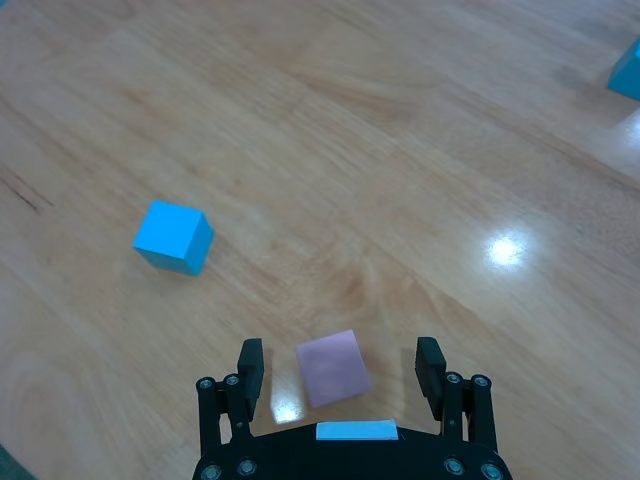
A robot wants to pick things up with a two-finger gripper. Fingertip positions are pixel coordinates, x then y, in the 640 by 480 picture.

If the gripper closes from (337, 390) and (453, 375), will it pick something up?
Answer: No

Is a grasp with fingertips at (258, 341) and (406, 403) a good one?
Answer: Yes

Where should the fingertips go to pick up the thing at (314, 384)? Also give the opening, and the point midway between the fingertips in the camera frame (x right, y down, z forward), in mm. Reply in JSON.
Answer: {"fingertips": [[282, 386], [377, 358]], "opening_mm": 52, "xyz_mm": [8, 68, 208]}

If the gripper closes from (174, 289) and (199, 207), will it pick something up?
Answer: Yes

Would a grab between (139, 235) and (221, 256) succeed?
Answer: Yes

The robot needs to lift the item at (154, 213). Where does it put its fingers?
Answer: [[131, 231], [231, 258]]

